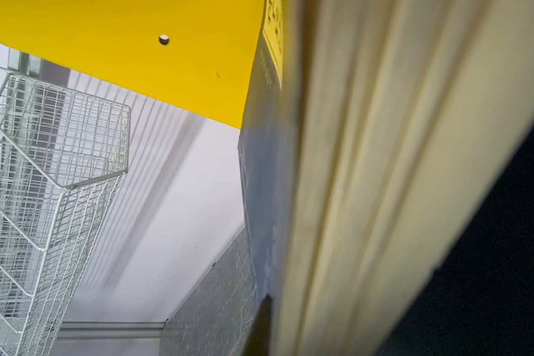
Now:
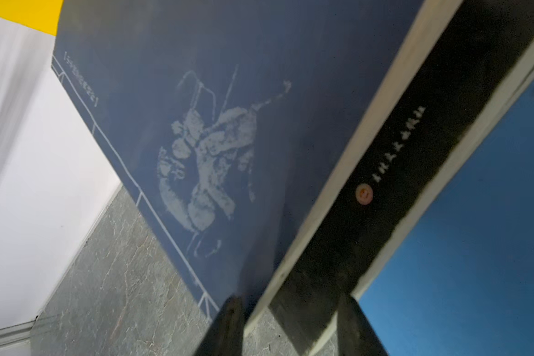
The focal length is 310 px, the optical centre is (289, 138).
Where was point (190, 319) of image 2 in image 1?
out of view
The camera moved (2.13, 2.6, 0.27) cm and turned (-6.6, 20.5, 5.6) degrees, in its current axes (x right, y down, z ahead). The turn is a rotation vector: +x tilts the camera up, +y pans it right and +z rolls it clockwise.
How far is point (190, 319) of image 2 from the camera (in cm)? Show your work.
Same point in image 1: out of view, so can't triangulate
Depth by eye ~ 40.3 cm
